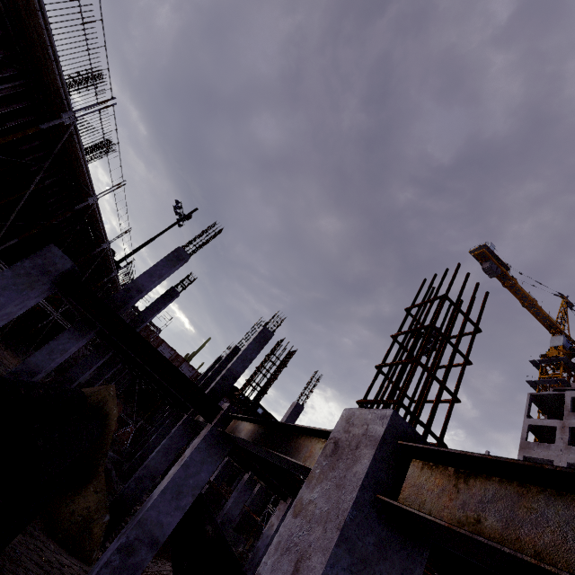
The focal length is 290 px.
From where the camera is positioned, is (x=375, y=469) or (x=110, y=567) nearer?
(x=375, y=469)

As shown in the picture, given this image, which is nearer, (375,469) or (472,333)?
(375,469)

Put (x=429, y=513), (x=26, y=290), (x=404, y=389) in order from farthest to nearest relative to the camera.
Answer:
1. (x=26, y=290)
2. (x=404, y=389)
3. (x=429, y=513)

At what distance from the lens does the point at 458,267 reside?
9.85ft

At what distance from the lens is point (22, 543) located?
5.74m

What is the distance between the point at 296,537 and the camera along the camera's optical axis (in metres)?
1.84

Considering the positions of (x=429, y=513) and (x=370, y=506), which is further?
(x=370, y=506)

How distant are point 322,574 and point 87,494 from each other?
10.1 m

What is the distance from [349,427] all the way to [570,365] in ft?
218

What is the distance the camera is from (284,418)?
55.2 feet

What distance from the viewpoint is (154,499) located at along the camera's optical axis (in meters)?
5.26

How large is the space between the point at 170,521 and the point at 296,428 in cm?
390

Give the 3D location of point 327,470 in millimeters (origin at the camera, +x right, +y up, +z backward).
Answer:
(290, -1327, -2086)

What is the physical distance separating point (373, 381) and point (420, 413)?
1.54 feet

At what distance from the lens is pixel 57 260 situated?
5.88m

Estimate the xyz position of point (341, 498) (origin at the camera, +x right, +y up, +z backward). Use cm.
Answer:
(34, -131, -178)

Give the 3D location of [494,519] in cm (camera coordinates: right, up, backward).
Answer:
(97, -109, -135)

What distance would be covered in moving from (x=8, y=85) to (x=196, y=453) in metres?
10.9

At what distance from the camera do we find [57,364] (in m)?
9.61

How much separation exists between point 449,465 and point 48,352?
11565mm

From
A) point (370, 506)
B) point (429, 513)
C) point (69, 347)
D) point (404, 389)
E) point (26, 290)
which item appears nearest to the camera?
point (429, 513)

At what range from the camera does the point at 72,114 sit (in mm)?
8320

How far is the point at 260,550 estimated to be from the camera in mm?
9969
